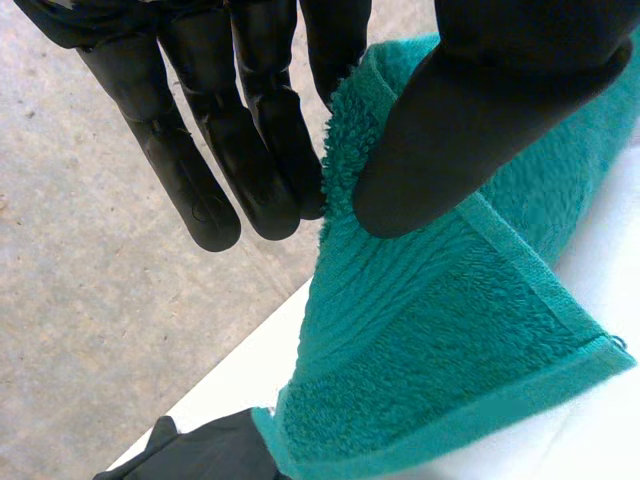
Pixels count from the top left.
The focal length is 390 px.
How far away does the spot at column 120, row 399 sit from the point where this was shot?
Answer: 63 cm
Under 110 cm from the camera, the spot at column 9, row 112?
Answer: yes
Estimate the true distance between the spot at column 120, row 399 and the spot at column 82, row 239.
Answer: 27 cm
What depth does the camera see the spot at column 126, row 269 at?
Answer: 63 cm
